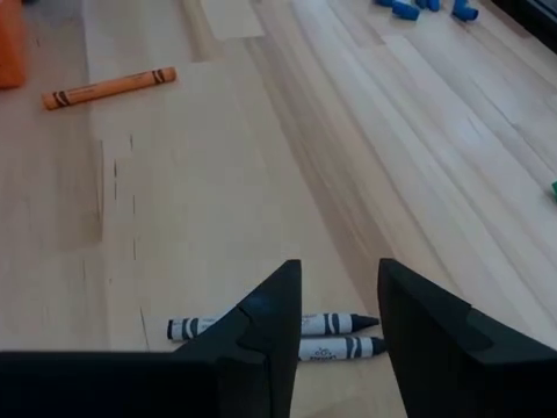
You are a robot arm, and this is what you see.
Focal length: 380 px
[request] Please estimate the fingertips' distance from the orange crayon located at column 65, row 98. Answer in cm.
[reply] 21.6
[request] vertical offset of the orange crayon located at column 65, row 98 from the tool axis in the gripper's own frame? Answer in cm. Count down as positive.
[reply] -4.0
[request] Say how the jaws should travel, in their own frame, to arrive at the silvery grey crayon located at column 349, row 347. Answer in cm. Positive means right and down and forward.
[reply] +0.9, +5.6, +3.5
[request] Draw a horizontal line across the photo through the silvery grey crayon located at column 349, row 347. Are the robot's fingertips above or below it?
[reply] above
